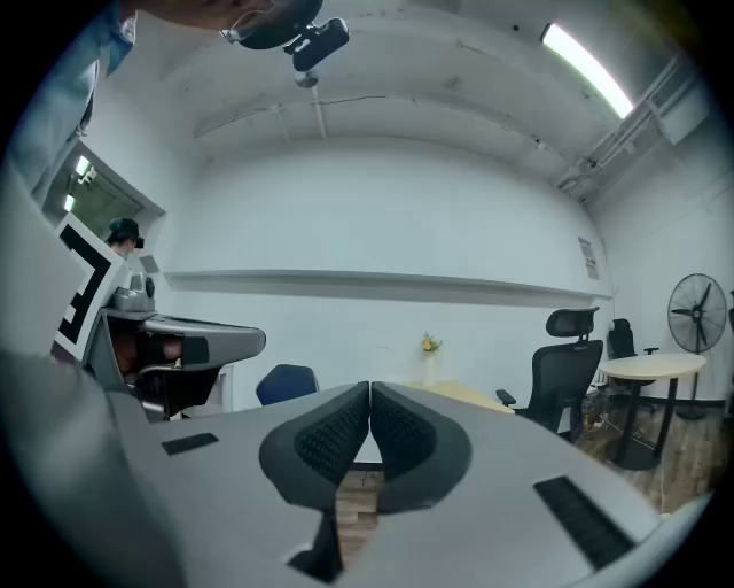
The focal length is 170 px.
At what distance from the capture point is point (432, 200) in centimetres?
134.5

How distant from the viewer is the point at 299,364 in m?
1.16

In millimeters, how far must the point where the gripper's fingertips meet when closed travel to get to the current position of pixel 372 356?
1161

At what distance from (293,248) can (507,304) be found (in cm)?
184.2

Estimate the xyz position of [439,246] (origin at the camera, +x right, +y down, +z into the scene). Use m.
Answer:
(0.534, -0.349, 1.232)

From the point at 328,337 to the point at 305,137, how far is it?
7.006ft

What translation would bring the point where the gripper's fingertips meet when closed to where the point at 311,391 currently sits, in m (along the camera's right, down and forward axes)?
(-0.385, 0.615, 0.942)

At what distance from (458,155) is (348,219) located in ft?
5.24

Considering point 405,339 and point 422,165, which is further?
point 422,165

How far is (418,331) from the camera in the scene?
1.24 metres

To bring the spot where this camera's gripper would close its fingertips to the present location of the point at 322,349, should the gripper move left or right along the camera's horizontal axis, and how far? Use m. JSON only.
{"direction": "left", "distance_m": 0.329}

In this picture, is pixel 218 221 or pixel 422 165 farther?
pixel 422 165

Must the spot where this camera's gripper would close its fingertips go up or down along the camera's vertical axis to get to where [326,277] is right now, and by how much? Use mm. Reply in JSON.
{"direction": "up", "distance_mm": 168}

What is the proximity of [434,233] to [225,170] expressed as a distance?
2364mm

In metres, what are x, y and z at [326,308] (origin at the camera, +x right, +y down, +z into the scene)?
(-0.320, 0.118, 1.265)

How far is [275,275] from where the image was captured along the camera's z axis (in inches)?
49.50

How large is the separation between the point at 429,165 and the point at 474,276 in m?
1.20

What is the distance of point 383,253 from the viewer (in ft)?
3.92

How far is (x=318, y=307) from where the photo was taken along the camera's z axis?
4.151 feet

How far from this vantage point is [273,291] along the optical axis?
1.28 metres

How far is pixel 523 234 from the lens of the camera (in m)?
1.31

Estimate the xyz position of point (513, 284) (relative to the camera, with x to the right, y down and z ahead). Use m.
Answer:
(1.212, -0.070, 1.209)

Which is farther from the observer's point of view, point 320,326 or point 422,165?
point 422,165

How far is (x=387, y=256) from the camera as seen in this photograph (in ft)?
3.90

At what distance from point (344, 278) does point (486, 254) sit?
117.0cm
